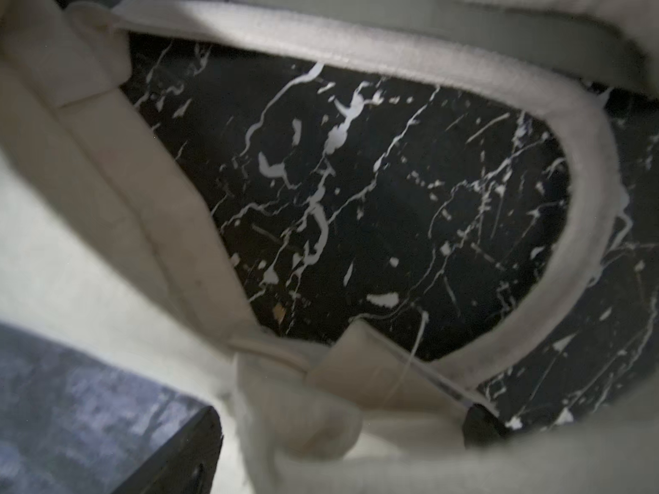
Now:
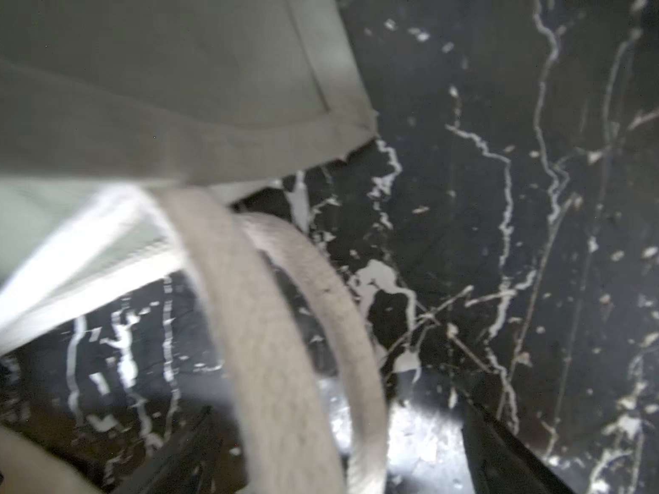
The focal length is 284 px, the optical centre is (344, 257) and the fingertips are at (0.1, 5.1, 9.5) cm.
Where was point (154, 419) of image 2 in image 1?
[331, 193]
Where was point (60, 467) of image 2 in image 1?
[187, 185]
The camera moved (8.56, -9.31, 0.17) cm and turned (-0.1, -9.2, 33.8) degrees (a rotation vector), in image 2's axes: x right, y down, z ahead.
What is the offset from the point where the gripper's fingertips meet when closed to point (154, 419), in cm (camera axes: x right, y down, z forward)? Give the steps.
Same point in image 1: (331, 193)
Lens distortion: small
With the camera's turn undone = (331, 193) rotated by (0.1, 9.2, -33.8) degrees = (341, 198)
Disparity in y = 198 - 419 = -221 px
Pixels from centre = 198 - 257 = -59 px
Depth = (focal length * move down - pixels from centre * move ahead) / disparity = (284 * (-9.31) - (-59) * 0.17) / (-221) = (-2644.04 - (-10.03)) / (-221) = -2634.01 / (-221) = 11.9 cm
Right of the camera: about -8.0 cm
Down from the camera: about 6.3 cm
From the fingertips = (right, down, depth) - fingertips = (-8.0, 6.3, 11.9) - (0.1, 5.1, 9.5) = (-8.1, 1.2, 2.4) cm
Would closing now pinch that exact spot? no
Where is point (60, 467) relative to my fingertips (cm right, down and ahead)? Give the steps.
Same point in image 1: (187, 185)
Lens distortion: small, but non-square pixels can throw off triangulation
Depth: about 14.4 cm
Right of the camera: about -14.4 cm
Down from the camera: about 10.0 cm
From the fingertips = (right, down, depth) - fingertips = (-14.4, 10.0, 14.4) - (0.1, 5.1, 9.5) = (-14.5, 4.9, 4.9) cm
Would closing now pinch that exact spot? no
